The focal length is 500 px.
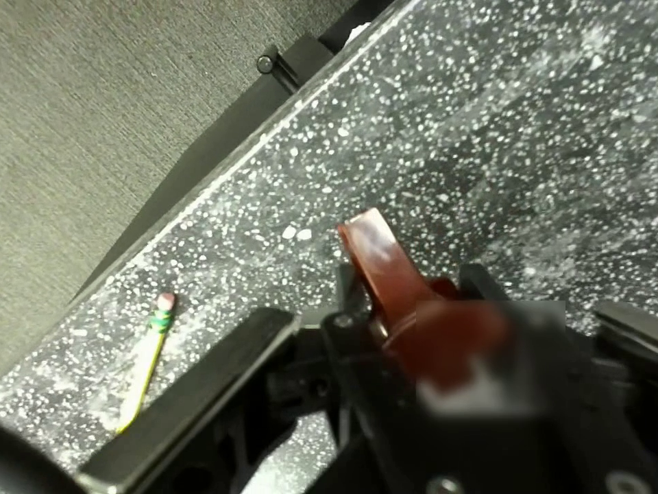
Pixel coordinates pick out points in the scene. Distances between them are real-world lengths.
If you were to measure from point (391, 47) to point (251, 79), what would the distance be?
875mm

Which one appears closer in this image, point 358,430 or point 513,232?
point 358,430

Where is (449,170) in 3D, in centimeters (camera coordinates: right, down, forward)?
(5.2, -3.3, 21.8)

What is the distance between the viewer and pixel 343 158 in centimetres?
21.4

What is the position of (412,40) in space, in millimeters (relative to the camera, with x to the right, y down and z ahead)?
(32, -80, 197)

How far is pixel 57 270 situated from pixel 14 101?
14.73 inches

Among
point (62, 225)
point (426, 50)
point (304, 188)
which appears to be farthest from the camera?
point (62, 225)

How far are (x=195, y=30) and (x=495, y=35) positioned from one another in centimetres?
90.2

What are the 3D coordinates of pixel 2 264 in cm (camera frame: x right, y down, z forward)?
(-73.8, 4.0, 113.4)

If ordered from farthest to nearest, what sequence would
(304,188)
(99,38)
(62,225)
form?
1. (62,225)
2. (99,38)
3. (304,188)

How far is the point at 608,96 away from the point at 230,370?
0.193 meters

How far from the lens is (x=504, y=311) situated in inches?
5.02

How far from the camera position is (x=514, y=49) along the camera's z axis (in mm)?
199

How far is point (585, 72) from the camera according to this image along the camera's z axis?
0.670ft

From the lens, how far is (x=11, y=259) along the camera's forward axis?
113.0cm

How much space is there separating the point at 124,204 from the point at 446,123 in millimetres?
1015

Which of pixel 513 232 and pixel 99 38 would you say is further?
pixel 99 38

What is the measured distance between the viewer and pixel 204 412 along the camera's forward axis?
90 mm

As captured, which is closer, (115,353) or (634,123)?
(634,123)

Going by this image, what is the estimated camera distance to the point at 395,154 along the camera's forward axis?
0.214 metres

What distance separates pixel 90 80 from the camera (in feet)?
3.253

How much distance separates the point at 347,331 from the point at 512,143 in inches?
5.32

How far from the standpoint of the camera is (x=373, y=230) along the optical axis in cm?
16.4
